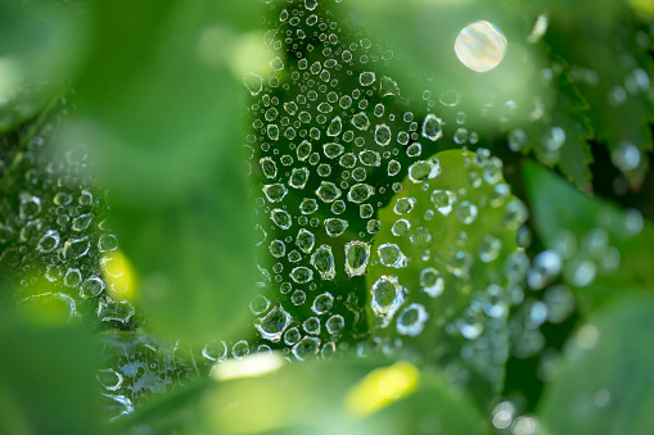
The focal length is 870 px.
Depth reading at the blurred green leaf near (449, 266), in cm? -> around 7.6 cm
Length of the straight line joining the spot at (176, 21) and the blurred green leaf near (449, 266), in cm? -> around 3.3 cm
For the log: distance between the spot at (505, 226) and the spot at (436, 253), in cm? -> around 0.7 cm
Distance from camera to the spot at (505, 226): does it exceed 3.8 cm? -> yes
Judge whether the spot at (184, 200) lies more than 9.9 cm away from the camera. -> no
